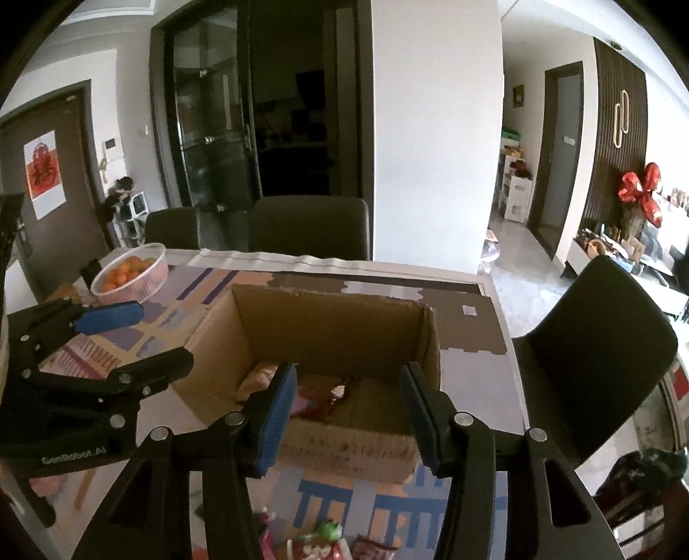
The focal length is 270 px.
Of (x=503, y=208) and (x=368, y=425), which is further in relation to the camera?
(x=503, y=208)

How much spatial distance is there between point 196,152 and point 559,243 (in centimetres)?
322.8

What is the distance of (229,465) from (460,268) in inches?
59.35

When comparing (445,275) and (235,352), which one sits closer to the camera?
(235,352)

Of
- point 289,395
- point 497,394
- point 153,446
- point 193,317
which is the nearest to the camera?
point 153,446

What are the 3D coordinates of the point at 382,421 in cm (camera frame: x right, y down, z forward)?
(4.3, 15.6, 30.3)

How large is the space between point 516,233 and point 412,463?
10.554ft

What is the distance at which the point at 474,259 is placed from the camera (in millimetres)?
1341

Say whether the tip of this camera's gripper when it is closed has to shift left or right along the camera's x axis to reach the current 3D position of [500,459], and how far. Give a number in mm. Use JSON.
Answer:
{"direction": "right", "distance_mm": 46}

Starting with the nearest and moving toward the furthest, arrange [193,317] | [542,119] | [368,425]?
[368,425] < [193,317] < [542,119]

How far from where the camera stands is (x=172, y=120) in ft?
4.16

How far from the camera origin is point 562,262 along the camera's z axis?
1894 mm

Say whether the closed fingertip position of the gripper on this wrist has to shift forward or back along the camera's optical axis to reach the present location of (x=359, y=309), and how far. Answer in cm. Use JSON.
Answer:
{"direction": "forward", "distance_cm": 15.0}

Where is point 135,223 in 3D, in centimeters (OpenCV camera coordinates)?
(-171.0, -58.2, 155.7)

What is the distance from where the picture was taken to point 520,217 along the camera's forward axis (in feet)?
9.23

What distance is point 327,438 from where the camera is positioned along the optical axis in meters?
0.17

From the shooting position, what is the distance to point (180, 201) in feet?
5.50

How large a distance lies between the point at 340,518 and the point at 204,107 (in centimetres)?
203.0

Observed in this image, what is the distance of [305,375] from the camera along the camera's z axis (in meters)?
0.36

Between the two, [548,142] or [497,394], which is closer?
[497,394]

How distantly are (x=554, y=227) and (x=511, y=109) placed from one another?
209.2 centimetres

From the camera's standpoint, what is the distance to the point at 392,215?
130.8cm

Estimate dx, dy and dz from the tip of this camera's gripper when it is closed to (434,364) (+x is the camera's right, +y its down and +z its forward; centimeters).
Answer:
(7.1, 2.1, 8.1)

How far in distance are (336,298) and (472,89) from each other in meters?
1.22

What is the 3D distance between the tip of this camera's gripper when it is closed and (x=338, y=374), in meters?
0.24

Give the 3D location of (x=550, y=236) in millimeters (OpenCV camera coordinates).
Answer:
(2376, -704, 2408)

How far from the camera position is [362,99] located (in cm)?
97.6
